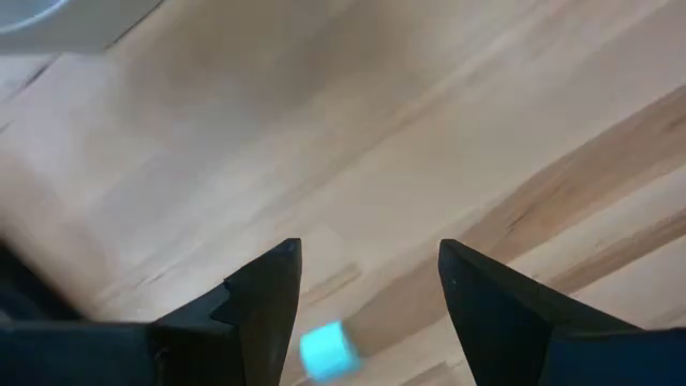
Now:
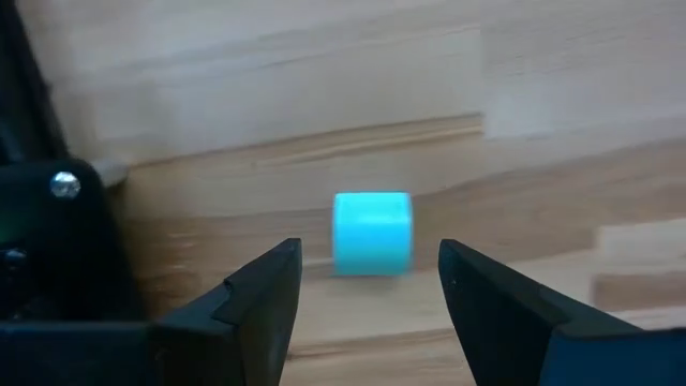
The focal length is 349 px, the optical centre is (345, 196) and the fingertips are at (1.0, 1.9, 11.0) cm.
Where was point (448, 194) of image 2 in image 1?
[363, 310]
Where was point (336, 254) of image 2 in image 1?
[308, 375]
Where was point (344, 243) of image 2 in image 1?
[312, 367]
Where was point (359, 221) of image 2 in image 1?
[317, 350]
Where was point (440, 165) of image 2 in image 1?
[348, 299]
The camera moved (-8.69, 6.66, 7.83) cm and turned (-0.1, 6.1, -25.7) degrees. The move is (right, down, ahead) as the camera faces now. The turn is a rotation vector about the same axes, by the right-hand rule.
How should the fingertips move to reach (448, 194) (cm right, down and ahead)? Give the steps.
In image 1: (363, 310)
Lens distortion: small
With the camera's turn undone = (363, 310) rotated by (0.1, -6.1, 25.7) degrees = (276, 299)
Shift in x = 276 - 448 = -172 px
Pixels from centre = 276 - 345 = -69 px
Depth = (focal length * move right - pixels from centre * move ahead) / shift = (349 * (-8.69) - (-69) * 7.83) / (-172) = (-3032.81 - (-540.27)) / (-172) = -2492.54 / (-172) = 14.5 cm
Right of the camera = (x - centre x) * depth / focal length = (448 - 345) * 14.5 / 349 = 4.3 cm
Down from the camera = (y - centre y) * depth / focal length = (194 - 196) * 14.5 / 349 = -0.1 cm
From the fingertips = (right, down, depth) - fingertips = (4.3, -0.1, 14.5) - (1.0, 1.9, 11.0) = (3.3, -2.0, 3.5) cm
If I closed now, would that point be between the fingertips? no
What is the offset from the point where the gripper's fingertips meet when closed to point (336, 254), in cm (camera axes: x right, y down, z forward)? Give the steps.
In image 1: (308, 375)
Lens distortion: small
With the camera's turn undone = (308, 375) rotated by (0.1, -6.1, 25.7) degrees = (194, 336)
Shift in x = 194 - 336 = -142 px
Pixels from centre = 194 - 345 = -151 px
Depth = (focal length * move right - pixels from centre * move ahead) / shift = (349 * (-8.69) - (-151) * 7.83) / (-142) = (-3032.81 - (-1182.33)) / (-142) = -1850.48 / (-142) = 13.0 cm
Right of the camera = (x - centre x) * depth / focal length = (336 - 345) * 13.0 / 349 = -0.3 cm
Down from the camera = (y - centre y) * depth / focal length = (254 - 196) * 13.0 / 349 = 2.2 cm
From the fingertips = (right, down, depth) - fingertips = (-0.3, 2.2, 13.0) - (1.0, 1.9, 11.0) = (-1.3, 0.3, 2.0) cm
If I closed now, would that point be between the fingertips? no
